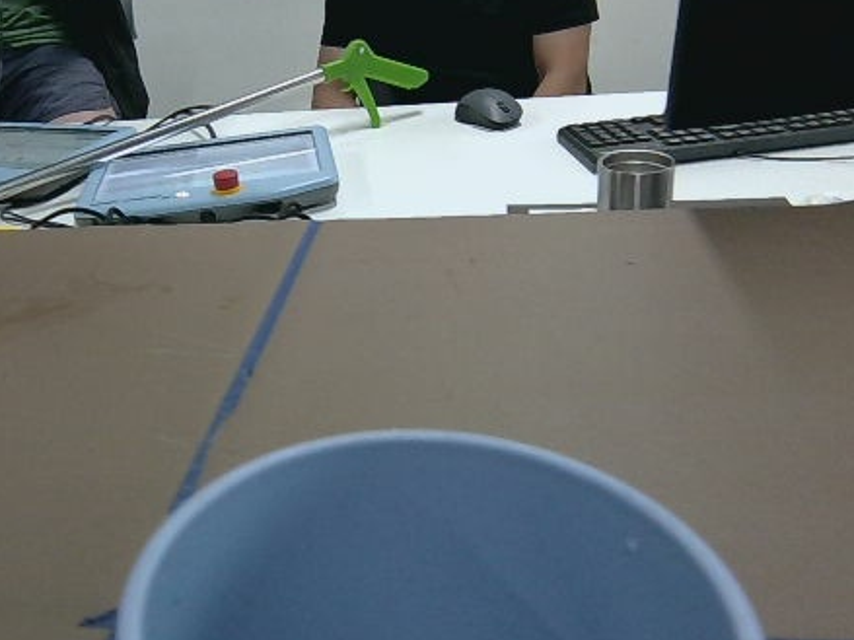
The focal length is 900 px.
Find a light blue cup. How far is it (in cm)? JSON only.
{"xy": [261, 633], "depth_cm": 16.5}
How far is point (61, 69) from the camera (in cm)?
163.1
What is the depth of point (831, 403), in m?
0.428
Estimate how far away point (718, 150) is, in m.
1.029
